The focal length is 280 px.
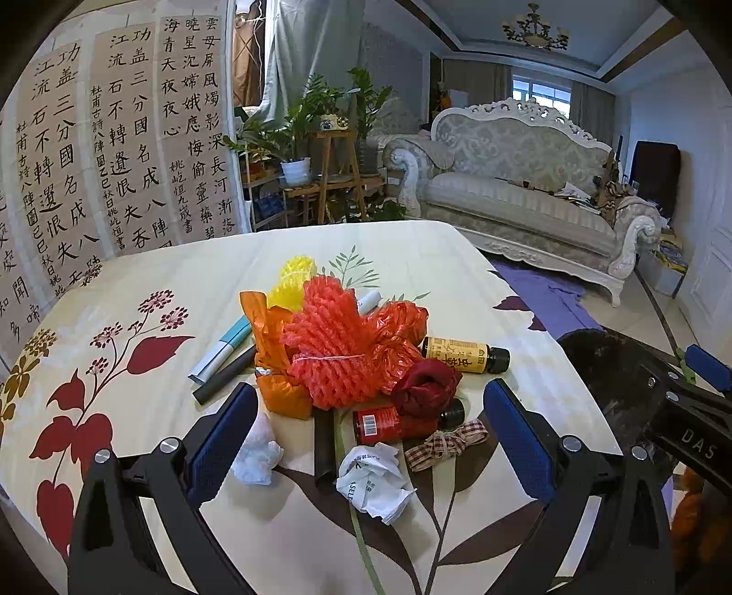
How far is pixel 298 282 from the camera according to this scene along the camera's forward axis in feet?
0.768

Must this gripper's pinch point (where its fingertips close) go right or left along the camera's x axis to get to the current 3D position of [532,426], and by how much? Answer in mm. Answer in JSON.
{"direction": "right", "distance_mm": 50}

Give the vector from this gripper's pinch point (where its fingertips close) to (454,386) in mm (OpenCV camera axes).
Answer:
(52, 13, 31)

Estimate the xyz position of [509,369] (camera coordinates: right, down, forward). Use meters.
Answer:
(0.119, 0.052, 0.214)

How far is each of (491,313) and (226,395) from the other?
260mm

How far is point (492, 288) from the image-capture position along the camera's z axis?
1.017 ft

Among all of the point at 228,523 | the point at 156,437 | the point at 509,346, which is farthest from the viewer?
the point at 509,346

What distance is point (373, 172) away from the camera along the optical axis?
1462mm

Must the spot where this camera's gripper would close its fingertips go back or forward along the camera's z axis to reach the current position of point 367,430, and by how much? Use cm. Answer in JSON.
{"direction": "forward", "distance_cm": 2.5}

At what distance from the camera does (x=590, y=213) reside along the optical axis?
1.228 meters

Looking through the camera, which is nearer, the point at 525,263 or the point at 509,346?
the point at 509,346

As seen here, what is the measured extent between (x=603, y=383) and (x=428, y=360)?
1.393ft

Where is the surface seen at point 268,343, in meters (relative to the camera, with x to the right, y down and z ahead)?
(-0.067, 0.023, 0.175)

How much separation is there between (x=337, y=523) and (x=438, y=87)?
596.4 cm

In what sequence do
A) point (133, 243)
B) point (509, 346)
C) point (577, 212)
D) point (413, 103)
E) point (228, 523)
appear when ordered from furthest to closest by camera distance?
1. point (413, 103)
2. point (577, 212)
3. point (133, 243)
4. point (509, 346)
5. point (228, 523)

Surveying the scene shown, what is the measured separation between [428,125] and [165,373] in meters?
4.565

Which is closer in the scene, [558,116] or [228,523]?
[228,523]

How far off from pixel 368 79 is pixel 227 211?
1.023 meters

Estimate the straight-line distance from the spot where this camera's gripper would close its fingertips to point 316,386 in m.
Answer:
0.043

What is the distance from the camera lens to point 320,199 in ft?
4.401

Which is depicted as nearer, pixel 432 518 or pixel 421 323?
pixel 432 518

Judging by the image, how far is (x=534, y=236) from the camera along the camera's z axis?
144.0cm

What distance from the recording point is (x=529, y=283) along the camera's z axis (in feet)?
4.755

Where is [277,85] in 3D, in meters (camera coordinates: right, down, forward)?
(-0.510, -1.228, 1.132)

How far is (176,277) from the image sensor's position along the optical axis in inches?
13.44

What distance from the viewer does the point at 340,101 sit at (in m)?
1.189

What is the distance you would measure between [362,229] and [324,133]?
3.432 ft
